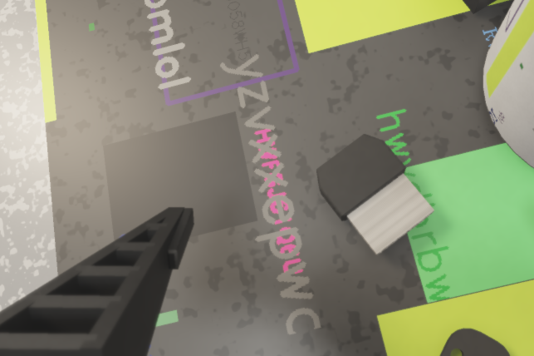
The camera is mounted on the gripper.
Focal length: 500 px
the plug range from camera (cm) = 16
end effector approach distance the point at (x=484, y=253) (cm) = 2
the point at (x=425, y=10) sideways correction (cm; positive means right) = 3
